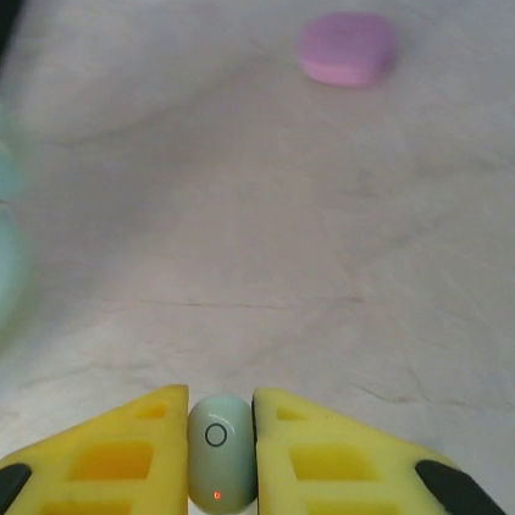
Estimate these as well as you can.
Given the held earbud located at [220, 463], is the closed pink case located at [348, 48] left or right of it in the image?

right

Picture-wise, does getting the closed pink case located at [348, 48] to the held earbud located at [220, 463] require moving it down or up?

down

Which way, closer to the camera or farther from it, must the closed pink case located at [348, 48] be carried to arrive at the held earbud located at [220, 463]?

closer

